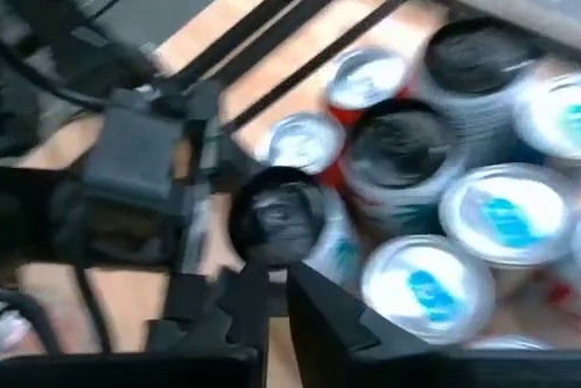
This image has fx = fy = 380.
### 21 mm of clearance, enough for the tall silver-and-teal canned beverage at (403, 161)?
no

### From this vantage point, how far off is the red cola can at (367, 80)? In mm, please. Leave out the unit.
258

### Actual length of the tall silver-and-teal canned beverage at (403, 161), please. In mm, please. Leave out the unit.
73

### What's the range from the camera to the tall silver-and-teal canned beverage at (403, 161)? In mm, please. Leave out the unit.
189

